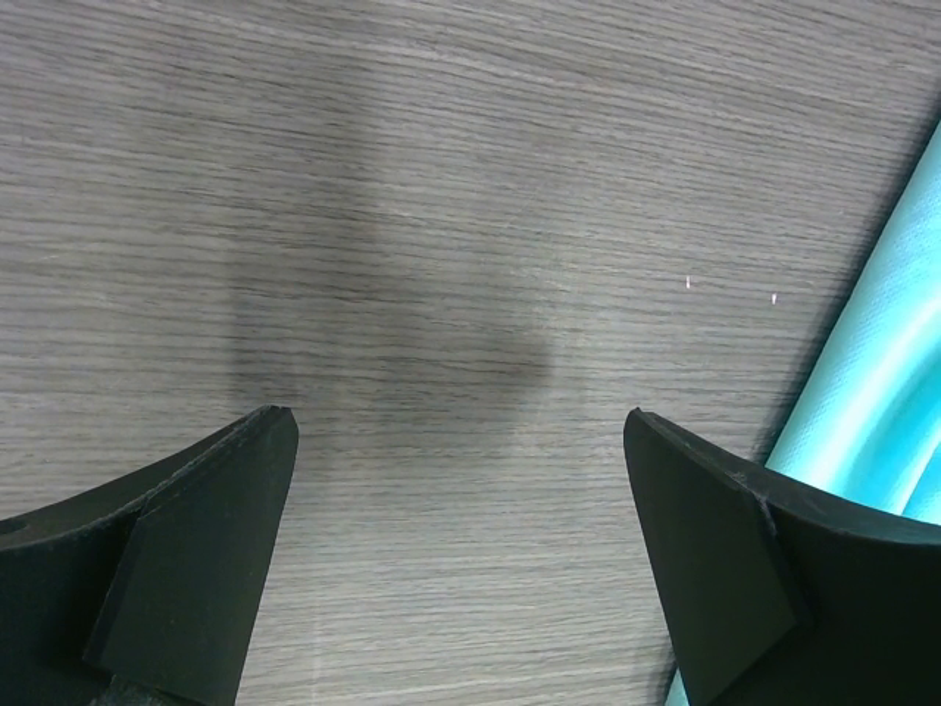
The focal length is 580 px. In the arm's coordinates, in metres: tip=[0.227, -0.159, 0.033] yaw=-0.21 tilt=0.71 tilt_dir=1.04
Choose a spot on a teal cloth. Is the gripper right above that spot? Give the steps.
Teal cloth: pixel (860, 437)
Where the gripper would land: (440, 404)
Error right in the picture ≈ 0.149 m
Error up in the picture ≈ -0.020 m
Picture right, in the arm's axes = (cos(yaw), sin(yaw)) = (cos(-0.21), sin(-0.21)) = (0.978, -0.208)
Picture up, in the arm's axes = (-sin(yaw), cos(yaw)) = (0.208, 0.978)
Move = error right × picture right + error up × picture up = 0.149 × (0.978, -0.208) + (-0.020) × (0.208, 0.978) = (0.142, -0.051) m
Goal = tip + move = (0.227, -0.159) + (0.142, -0.051) = (0.369, -0.210) m
Distance to move = √(0.142² + (-0.051)²) = 0.151 m
Lined up (within 0.02 m)? 0.151 ≥ 0.02, so no
